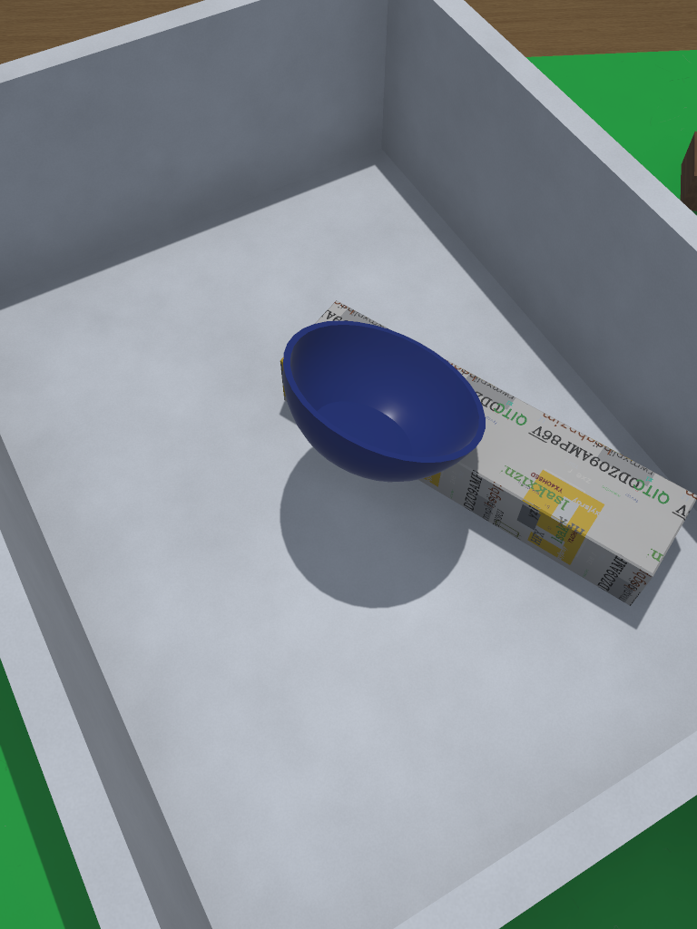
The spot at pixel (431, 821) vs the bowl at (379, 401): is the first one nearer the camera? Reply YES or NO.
YES
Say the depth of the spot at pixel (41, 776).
about 351 mm
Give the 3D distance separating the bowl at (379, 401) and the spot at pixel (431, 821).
about 179 mm
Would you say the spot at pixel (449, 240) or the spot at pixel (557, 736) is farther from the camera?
the spot at pixel (449, 240)
